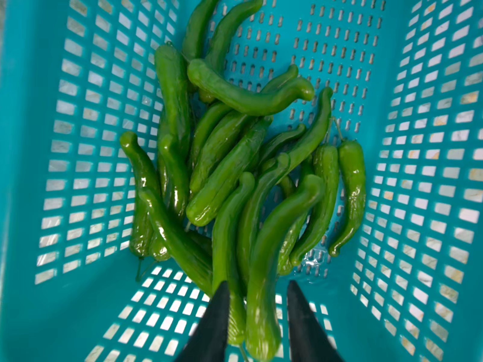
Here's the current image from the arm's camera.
Operator: Distance and direction, both horizontal and vertical, from the gripper's aim to the teal basket at (x=419, y=294)? Give it in inches.
Robot: right 4.2; down 1.2
Operator: Gripper-frame vertical error to the green pepper at (x=252, y=103)? Give it in inches.
Robot: up 2.7
Operator: How far in the gripper's pointing direction does the teal basket at (x=419, y=294) lie beyond the fingertips? Give it in inches. Leave out the unit.
Robot: 0.9
Operator: Distance from the jaw tips to the green pepper at (x=252, y=103) along the approach axis? Give it in inches. Leave out the unit.
Robot: 3.3
